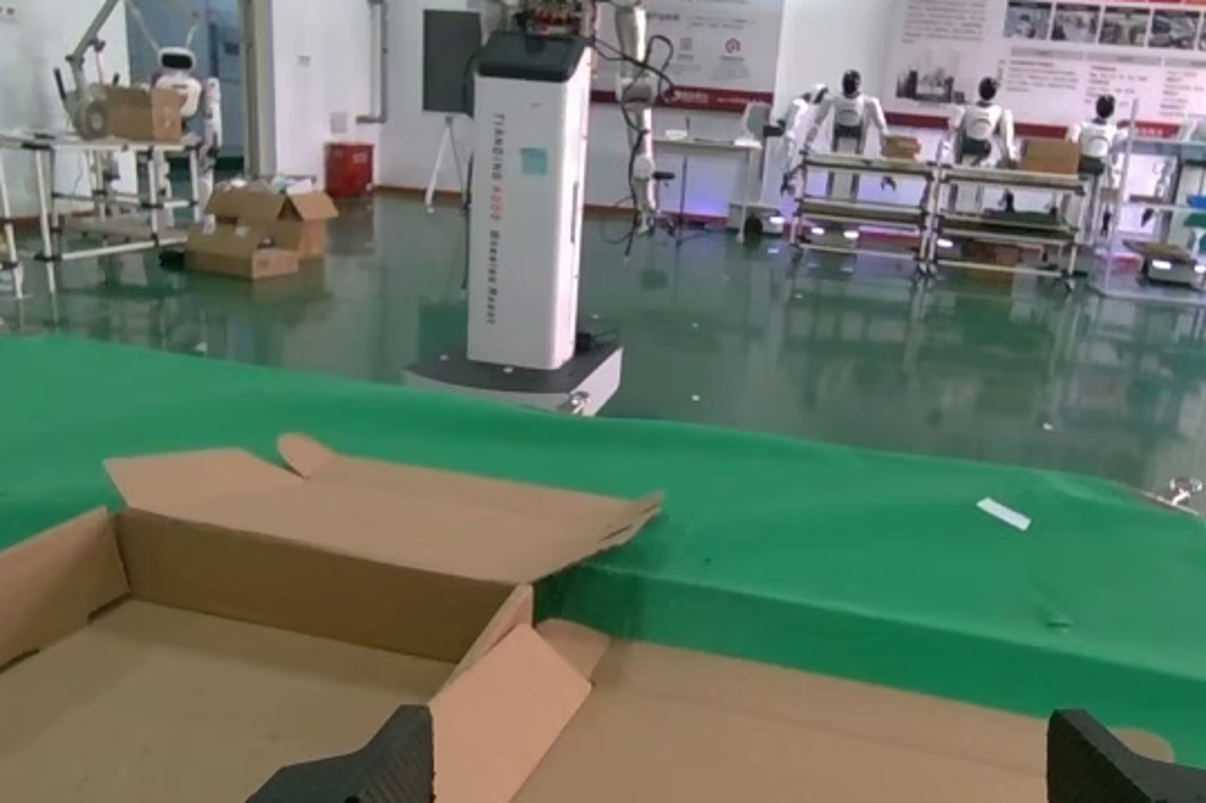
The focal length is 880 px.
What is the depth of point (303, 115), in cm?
638.1
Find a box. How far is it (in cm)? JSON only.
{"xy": [1043, 157], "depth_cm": 570.0}
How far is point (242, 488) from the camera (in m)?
0.593
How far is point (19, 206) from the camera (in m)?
4.546
